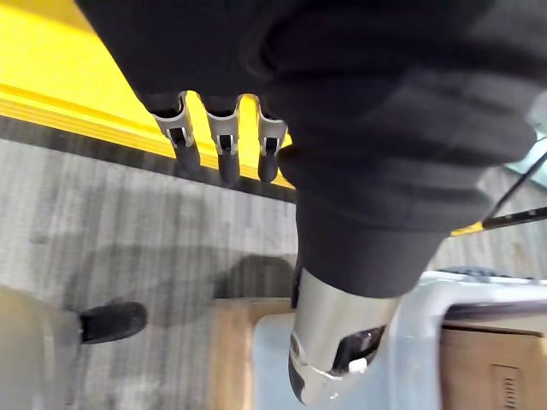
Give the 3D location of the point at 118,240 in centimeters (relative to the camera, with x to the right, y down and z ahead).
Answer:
(-32.8, 5.2, 53.2)

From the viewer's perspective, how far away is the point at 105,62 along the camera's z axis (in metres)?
0.364

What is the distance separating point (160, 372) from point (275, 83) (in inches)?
24.29

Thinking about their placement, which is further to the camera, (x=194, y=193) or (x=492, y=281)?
(x=194, y=193)

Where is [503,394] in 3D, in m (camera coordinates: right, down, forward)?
(0.163, 0.130, 0.183)

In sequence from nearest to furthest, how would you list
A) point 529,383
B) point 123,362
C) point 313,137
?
1. point 313,137
2. point 529,383
3. point 123,362

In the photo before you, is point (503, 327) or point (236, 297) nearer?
point (503, 327)

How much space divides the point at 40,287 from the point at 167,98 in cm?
54.0

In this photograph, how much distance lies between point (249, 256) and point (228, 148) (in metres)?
0.519

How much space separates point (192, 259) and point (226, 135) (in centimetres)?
49.3

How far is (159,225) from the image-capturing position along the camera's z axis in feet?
1.885

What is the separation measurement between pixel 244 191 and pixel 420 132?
2.155ft

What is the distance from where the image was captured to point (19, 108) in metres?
0.347

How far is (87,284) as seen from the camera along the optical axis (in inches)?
19.37

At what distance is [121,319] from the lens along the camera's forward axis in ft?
1.598

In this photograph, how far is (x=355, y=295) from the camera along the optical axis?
6.8 cm

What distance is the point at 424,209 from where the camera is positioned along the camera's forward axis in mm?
52

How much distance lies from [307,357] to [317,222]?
0.196 feet

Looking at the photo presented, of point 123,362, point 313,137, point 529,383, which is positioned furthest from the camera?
point 123,362

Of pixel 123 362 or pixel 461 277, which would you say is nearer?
pixel 461 277

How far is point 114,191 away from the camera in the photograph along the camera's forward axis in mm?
546

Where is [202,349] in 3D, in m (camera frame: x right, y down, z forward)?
(-0.164, 0.291, 0.558)

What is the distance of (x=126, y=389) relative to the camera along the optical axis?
484 mm
